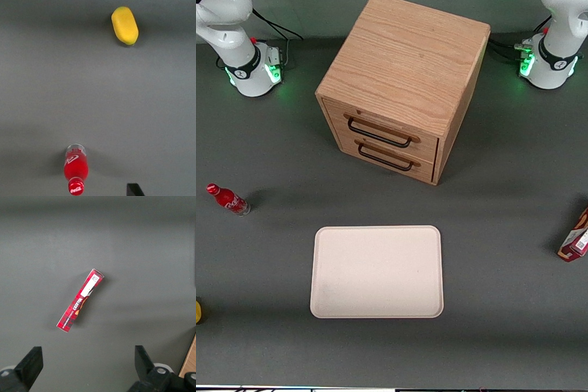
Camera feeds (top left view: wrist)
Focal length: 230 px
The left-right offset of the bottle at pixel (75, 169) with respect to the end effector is 1.5 centimeters right.
